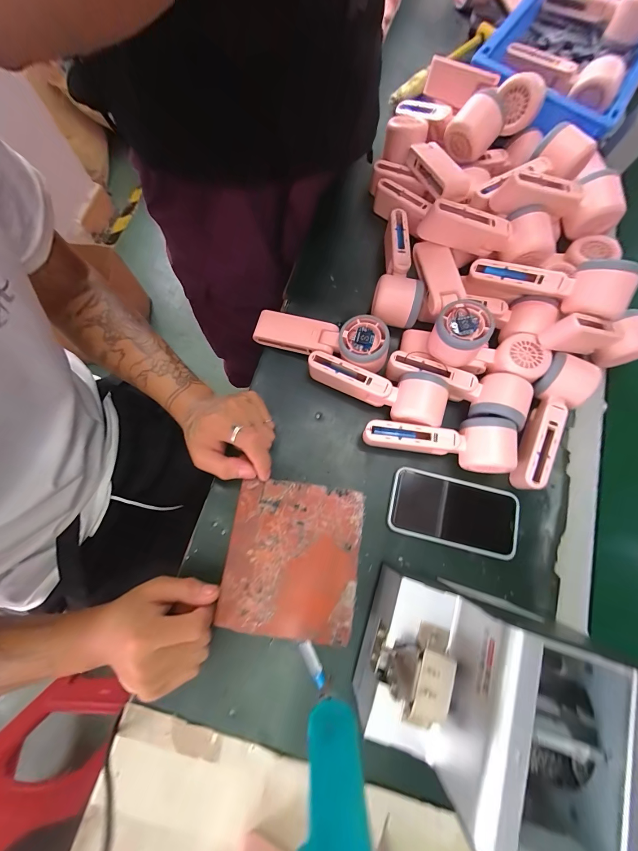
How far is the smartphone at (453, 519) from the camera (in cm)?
36.2
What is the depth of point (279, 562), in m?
0.311
